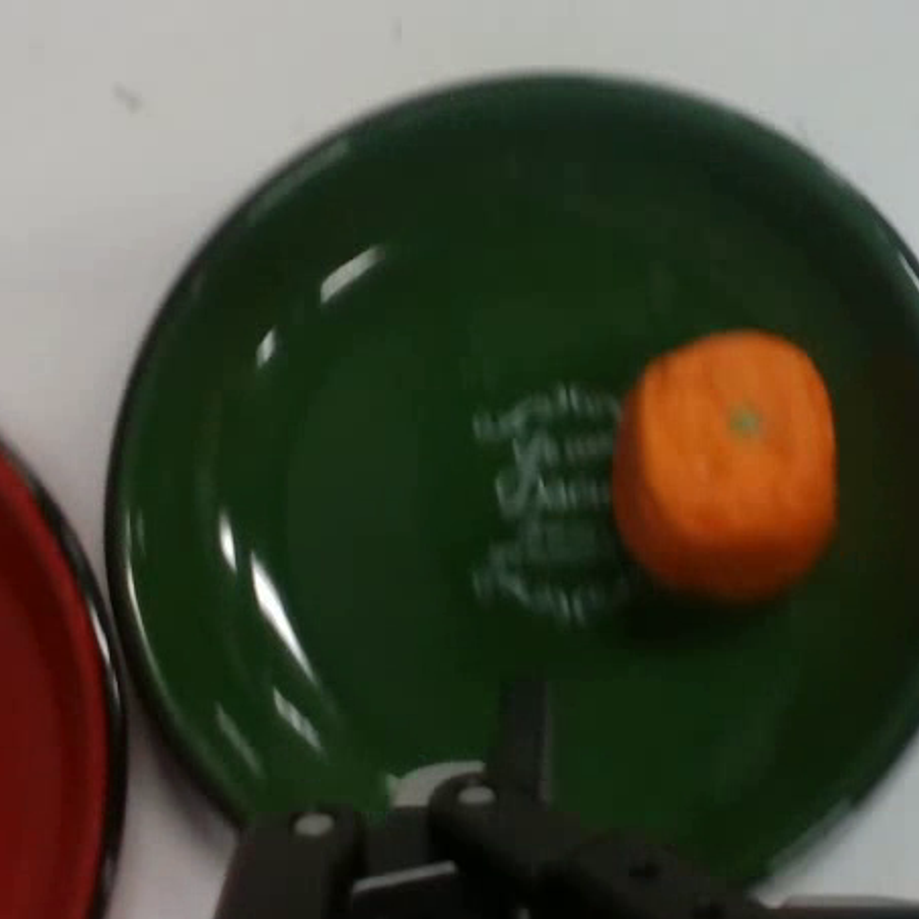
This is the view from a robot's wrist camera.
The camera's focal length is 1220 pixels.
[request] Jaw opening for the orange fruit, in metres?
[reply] 0.057 m.
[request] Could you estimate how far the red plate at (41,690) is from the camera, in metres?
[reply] 0.312 m.
